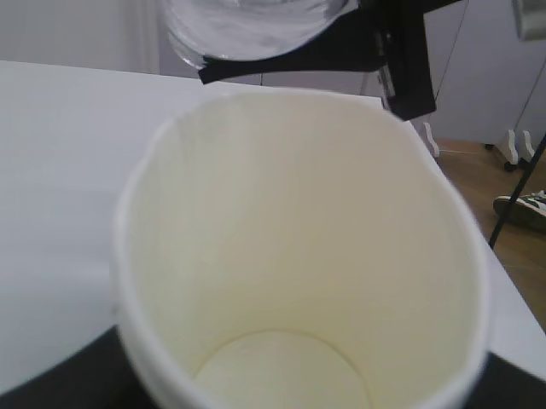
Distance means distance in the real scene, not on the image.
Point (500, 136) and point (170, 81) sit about 196 centimeters from each other.
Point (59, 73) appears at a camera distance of 46 centimeters.
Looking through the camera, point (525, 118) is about 197 centimeters away.
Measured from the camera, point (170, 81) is 48 centimeters away.
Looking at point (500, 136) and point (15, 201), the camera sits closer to point (15, 201).
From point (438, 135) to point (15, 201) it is 197 centimeters.
